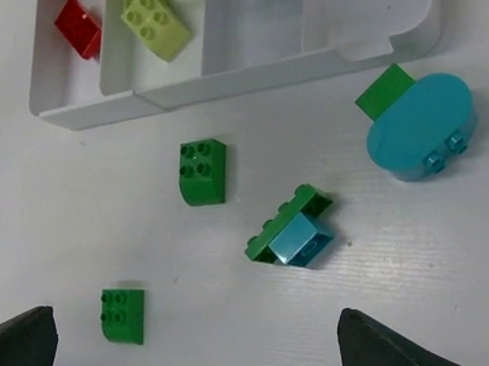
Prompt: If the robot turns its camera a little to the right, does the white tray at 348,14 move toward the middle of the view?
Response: yes

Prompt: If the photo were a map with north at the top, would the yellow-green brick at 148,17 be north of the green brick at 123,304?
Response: yes

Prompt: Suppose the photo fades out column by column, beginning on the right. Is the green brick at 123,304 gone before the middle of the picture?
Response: no

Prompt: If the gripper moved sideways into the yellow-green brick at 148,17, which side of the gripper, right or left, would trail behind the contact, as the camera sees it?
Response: right

